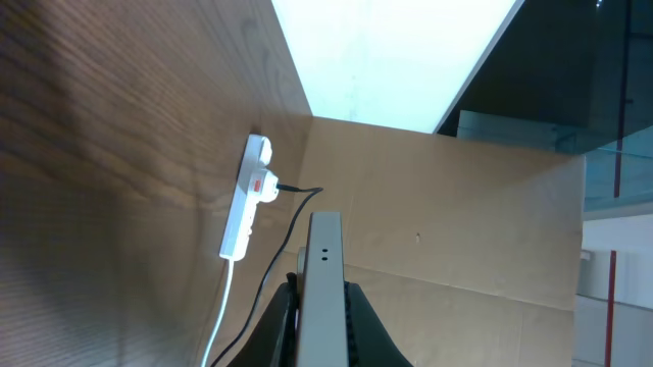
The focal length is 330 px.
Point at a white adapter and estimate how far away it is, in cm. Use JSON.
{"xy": [257, 181], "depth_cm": 53.0}
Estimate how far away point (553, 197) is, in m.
0.880
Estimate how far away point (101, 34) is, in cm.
24.4
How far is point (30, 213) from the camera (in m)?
0.217
